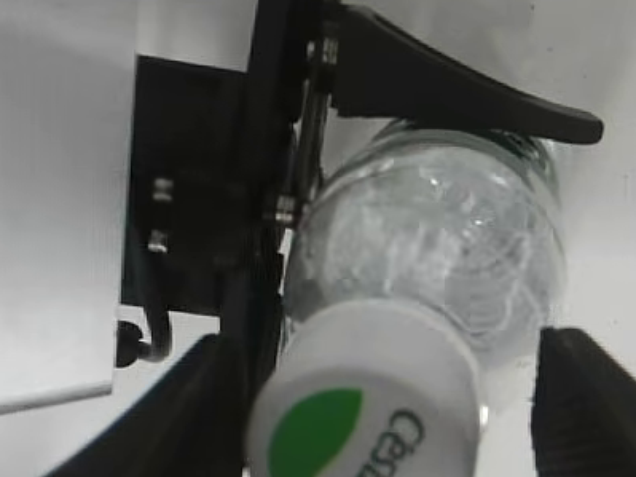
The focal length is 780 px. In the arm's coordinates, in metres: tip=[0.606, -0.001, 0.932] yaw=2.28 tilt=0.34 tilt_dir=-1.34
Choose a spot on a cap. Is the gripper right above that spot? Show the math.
Cap: at (364, 453)
Going straight down, the gripper lands at: (390, 390)
Error right in the picture ≈ 0.006 m (measured parallel to the ground, though from here the point appears left of the landing spot)
Error up in the picture ≈ 0.008 m (measured parallel to the ground, though from here the point appears below the landing spot)
Picture right, in the arm's axes = (cos(yaw), sin(yaw)) = (cos(2.28), sin(2.28)) = (-0.651, 0.759)
Picture up, in the arm's axes = (-sin(yaw), cos(yaw)) = (-0.759, -0.651)
Move = error right · picture right + error up · picture up = 0.006 · (-0.651, 0.759) + 0.008 · (-0.759, -0.651) = (-0.010, -0.001) m
New position = tip + move = (0.606, -0.001) + (-0.010, -0.001) = (0.596, -0.002) m
Distance to move = √((-0.010)² + (-0.001)²) = 0.010 m
Lined up (within 0.02 m)? 0.010 < 0.02, so yes
